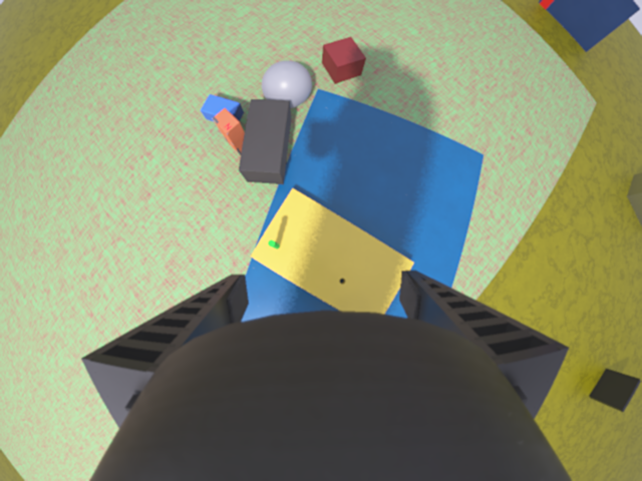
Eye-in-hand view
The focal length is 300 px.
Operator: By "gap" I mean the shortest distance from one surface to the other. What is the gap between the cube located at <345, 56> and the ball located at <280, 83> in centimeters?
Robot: approx. 4 centimeters
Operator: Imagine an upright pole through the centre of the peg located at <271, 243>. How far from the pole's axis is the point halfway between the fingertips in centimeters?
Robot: approx. 5 centimeters
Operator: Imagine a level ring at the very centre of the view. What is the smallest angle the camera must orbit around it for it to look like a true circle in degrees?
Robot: approx. 5°
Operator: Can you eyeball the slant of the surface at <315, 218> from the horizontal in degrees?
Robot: approx. 0°
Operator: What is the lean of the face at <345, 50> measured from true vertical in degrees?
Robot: approx. 90°
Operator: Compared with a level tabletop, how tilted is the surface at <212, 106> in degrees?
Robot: approx. 1°
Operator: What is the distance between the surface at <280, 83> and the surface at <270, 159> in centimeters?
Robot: approx. 10 centimeters
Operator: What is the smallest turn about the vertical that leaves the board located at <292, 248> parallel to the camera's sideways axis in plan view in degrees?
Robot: approx. 31°
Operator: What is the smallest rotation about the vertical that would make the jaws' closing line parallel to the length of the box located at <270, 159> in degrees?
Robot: approx. 84°
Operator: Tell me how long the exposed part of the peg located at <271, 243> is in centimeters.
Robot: approx. 6 centimeters
